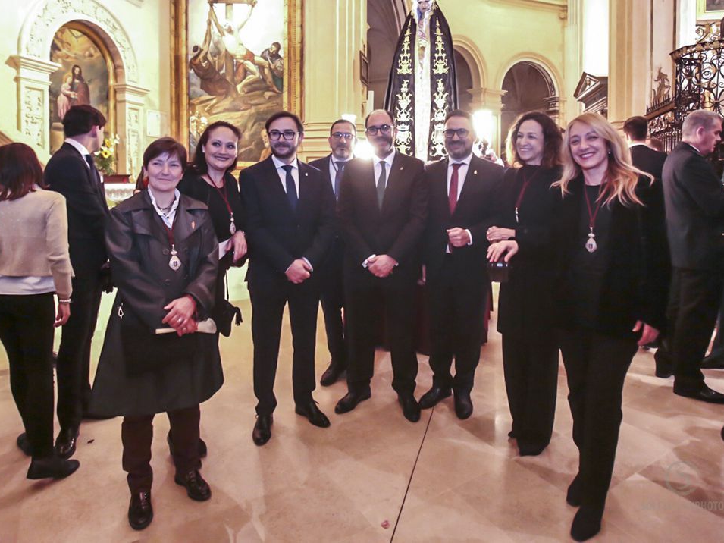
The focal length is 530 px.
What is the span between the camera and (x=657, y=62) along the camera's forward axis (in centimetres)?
996

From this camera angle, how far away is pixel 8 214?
2356mm

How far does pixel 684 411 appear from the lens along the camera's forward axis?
3266mm

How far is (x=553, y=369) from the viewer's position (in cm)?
267

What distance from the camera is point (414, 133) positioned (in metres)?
5.50

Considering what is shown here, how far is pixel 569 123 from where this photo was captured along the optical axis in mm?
2253

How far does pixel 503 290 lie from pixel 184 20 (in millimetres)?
11094

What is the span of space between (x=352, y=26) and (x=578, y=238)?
418 inches

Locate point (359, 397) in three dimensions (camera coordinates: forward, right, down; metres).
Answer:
(3.38, -0.01, 0.81)

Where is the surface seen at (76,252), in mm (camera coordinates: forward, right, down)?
(2716, -1468, -99)

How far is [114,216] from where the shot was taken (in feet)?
6.71

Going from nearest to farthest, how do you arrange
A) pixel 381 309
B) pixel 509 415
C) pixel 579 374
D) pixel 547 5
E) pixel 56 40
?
1. pixel 579 374
2. pixel 509 415
3. pixel 381 309
4. pixel 56 40
5. pixel 547 5

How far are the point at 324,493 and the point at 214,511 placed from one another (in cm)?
47

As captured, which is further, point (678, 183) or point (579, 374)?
point (678, 183)

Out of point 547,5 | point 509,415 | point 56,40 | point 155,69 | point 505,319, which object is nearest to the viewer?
point 505,319

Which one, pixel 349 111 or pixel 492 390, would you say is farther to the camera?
pixel 349 111

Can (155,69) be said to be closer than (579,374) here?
No

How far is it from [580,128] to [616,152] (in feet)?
0.57

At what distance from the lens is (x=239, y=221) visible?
2.91m

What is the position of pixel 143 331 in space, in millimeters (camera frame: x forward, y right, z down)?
(2032, -840, 229)

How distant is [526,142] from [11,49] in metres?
9.04

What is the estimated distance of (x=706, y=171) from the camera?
332 centimetres

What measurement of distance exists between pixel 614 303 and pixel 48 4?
10398mm
